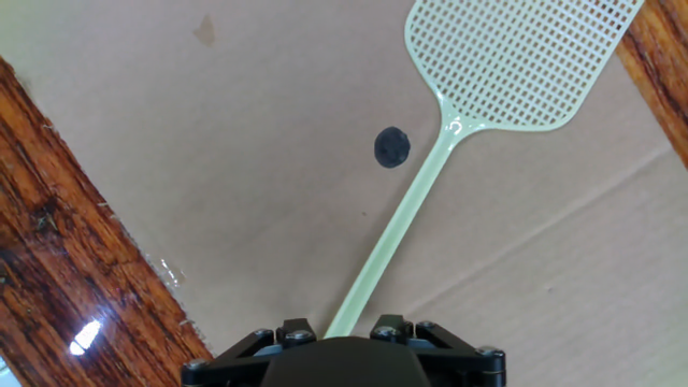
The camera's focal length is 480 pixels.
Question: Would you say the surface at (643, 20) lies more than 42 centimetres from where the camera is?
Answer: no

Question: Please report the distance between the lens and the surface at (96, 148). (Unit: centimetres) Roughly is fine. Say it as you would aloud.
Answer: twenty-eight centimetres

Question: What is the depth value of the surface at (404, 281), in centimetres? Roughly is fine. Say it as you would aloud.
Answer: twenty-eight centimetres

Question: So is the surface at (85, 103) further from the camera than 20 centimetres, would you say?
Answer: yes

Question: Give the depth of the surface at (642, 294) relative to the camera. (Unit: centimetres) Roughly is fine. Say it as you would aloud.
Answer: twenty-eight centimetres

